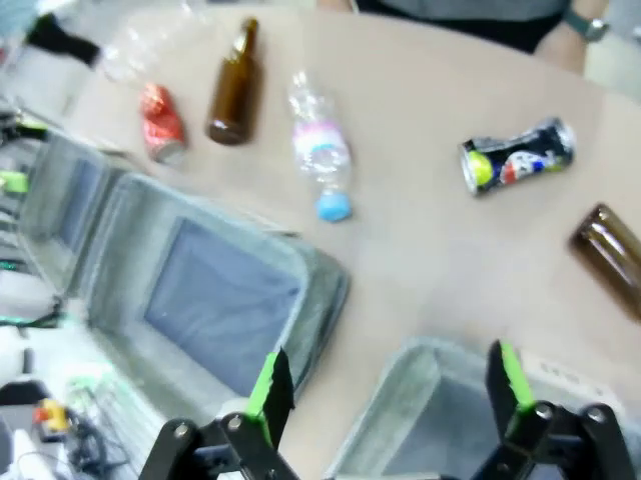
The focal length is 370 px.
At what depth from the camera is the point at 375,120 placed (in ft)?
1.230

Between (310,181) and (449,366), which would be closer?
(449,366)

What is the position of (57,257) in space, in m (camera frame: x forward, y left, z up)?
(0.547, 0.465, -0.011)

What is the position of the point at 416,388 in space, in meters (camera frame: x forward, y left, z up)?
(0.311, -0.092, -0.126)

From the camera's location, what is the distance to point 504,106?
32.4 centimetres

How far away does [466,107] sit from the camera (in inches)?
13.35

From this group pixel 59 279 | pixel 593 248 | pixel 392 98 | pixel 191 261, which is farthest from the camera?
pixel 59 279

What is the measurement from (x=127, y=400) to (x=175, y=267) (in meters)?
0.415

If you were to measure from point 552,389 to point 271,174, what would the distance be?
1.165 ft

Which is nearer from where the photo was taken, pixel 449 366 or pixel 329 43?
pixel 449 366

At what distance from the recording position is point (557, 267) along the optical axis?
0.941 ft

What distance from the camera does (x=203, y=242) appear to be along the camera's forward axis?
421mm

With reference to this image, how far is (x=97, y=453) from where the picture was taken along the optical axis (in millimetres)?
650

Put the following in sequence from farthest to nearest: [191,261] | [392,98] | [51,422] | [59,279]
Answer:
[51,422] → [59,279] → [191,261] → [392,98]

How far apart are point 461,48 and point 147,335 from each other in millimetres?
524

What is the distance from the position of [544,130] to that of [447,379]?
24.4 cm

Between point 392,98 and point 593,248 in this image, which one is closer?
point 593,248

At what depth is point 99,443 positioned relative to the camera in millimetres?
653

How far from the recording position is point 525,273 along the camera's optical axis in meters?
0.298

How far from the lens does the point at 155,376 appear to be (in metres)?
0.398

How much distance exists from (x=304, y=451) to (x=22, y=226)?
2.074 ft

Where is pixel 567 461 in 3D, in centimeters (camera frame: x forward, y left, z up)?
(7.4, -7.2, -6.0)

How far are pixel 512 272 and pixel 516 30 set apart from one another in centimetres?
30.0
